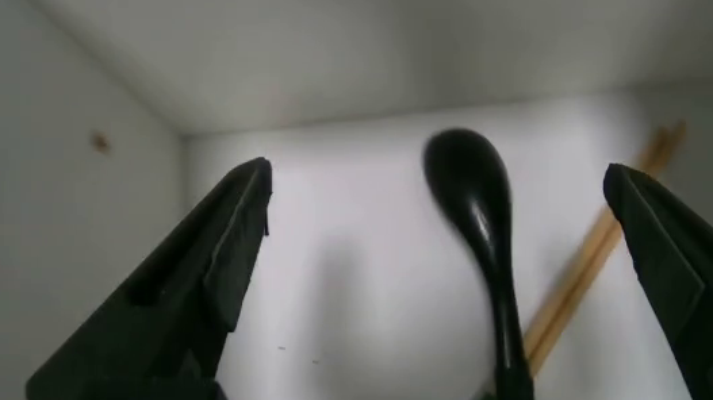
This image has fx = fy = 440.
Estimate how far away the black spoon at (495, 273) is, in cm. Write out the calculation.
Physical size ≈ 12.2 cm
Endpoints: (452, 130), (534, 399)
Size in the image = √((534 - 452)² + (399 - 130)²) = 281 px
Distance = focal length · physical size / size in the image = 440 · 12.2 / 281 = 19.1 cm
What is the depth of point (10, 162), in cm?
11.7
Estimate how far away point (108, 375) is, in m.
0.06
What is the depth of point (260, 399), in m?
0.19
